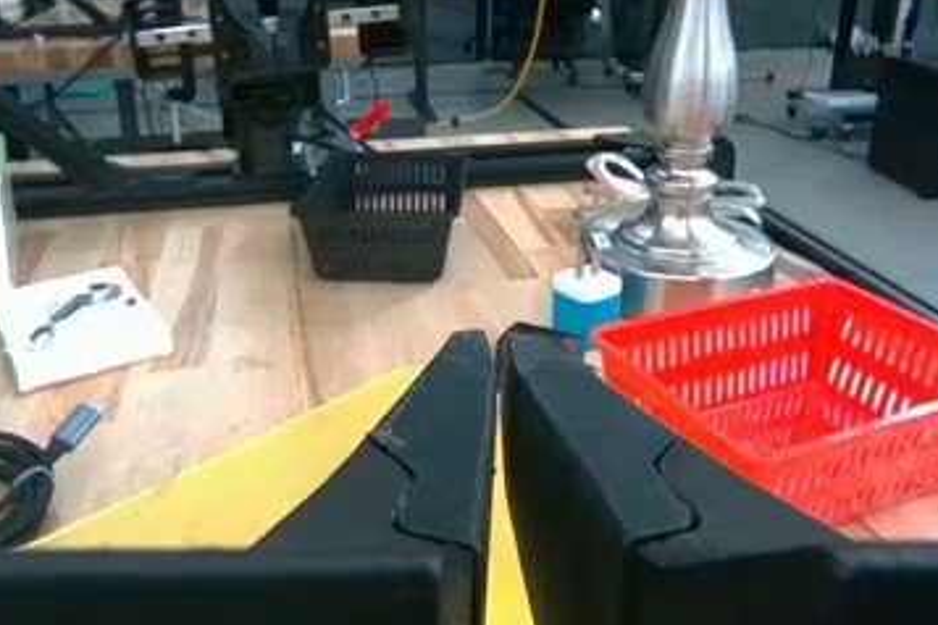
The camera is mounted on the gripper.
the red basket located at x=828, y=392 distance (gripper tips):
395 millimeters
